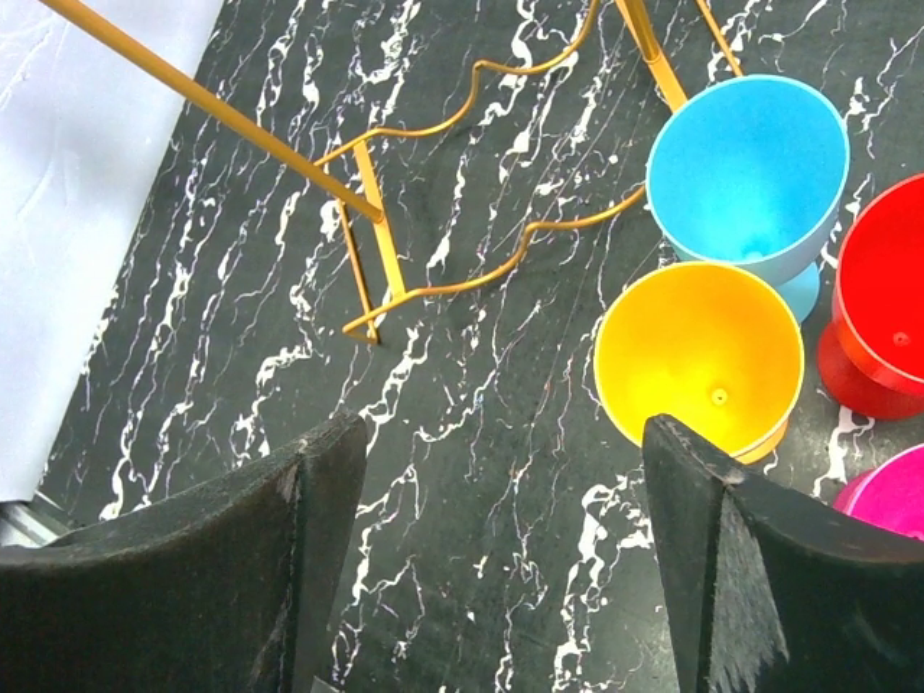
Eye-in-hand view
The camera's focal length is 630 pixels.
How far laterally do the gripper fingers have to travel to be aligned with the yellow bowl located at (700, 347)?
right: 9.4 centimetres
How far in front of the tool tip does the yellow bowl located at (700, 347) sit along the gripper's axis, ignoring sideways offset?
12.2 centimetres
